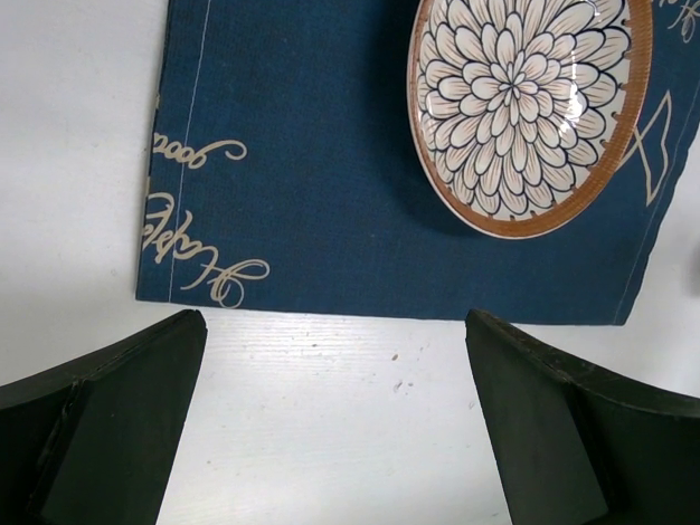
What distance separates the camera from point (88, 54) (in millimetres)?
207

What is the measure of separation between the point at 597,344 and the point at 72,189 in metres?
0.47

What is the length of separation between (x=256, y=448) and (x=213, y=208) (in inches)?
6.90

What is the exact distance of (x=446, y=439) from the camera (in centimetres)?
39.2

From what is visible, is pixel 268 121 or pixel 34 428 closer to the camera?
pixel 34 428

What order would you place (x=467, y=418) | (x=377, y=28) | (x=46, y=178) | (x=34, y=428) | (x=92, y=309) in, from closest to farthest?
(x=34, y=428) → (x=46, y=178) → (x=92, y=309) → (x=377, y=28) → (x=467, y=418)

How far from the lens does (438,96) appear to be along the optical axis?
27.8 centimetres

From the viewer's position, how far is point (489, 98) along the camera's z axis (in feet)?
0.97

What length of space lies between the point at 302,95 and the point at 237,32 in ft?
0.15

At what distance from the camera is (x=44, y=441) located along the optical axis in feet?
0.24

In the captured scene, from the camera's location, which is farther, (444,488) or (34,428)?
(444,488)

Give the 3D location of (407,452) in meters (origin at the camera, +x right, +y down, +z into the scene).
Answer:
(0.050, 0.166, 0.376)

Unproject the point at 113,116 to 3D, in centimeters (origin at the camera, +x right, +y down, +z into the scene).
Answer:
(-11.8, -7.3, 21.8)

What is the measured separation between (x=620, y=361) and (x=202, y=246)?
1.509 ft

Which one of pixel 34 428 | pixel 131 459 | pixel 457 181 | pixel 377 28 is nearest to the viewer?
pixel 34 428

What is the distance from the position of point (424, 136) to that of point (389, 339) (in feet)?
0.49

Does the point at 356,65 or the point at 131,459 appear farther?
the point at 356,65

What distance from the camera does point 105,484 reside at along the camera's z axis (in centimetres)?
9.0

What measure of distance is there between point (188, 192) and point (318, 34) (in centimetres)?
11.4

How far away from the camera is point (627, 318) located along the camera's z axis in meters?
0.46

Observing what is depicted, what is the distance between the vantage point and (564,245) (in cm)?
37.8

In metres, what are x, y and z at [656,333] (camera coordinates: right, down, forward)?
(0.351, 0.081, 0.493)

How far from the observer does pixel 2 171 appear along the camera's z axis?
205mm
